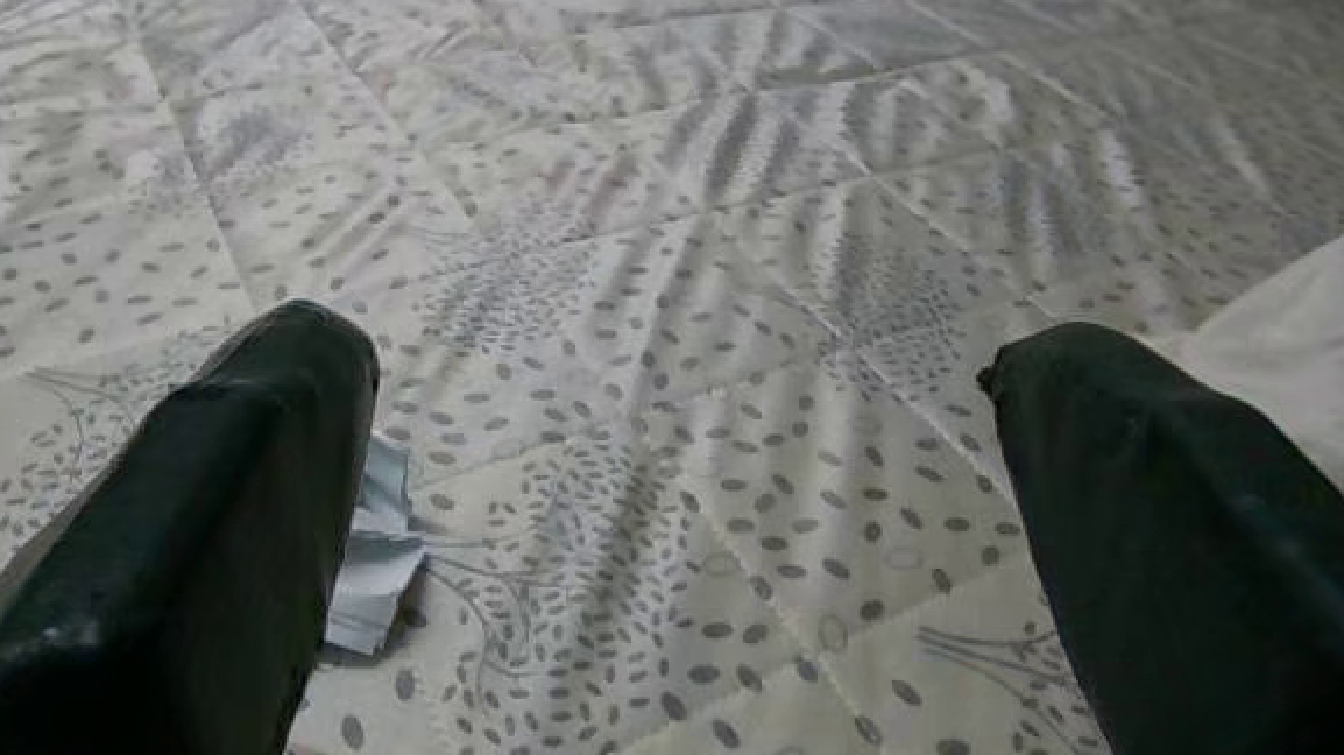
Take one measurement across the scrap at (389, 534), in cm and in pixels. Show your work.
Actual span ≈ 5.8 cm
Opposite edges: (361, 654), (407, 459)
Span in the image = √((407 - 361)² + (654 - 459)²) = 200 px
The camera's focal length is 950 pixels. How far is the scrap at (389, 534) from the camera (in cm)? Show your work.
Depth = focal length × actual span / span in the image = 950 × 5.8 / 200 = 27.6 cm
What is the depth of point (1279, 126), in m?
0.582
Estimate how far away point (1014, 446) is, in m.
0.099
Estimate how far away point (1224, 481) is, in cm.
6.7
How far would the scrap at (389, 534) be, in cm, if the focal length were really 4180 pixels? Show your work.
Depth = focal length × actual span / span in the image = 4180 × 5.8 / 200 = 121.2 cm
